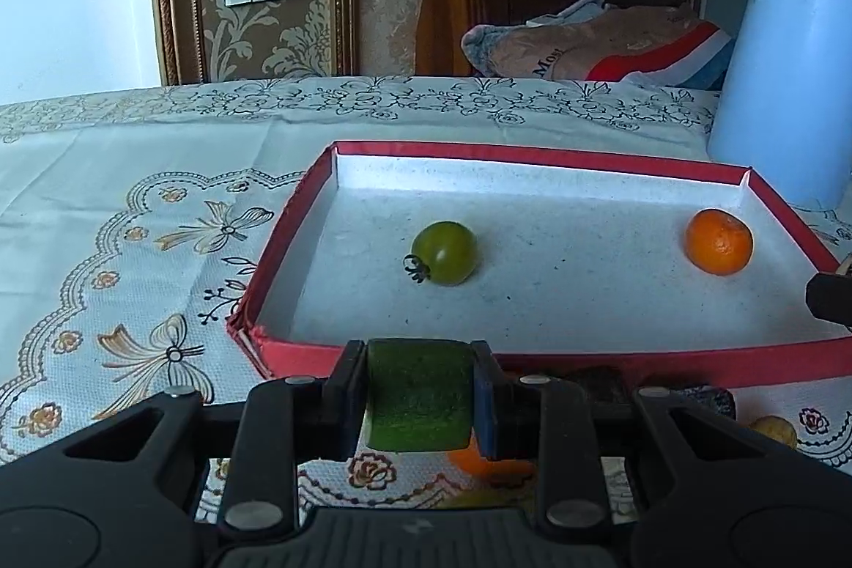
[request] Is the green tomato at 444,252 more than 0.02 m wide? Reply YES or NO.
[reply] YES
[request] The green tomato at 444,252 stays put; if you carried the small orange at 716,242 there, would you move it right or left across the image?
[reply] left
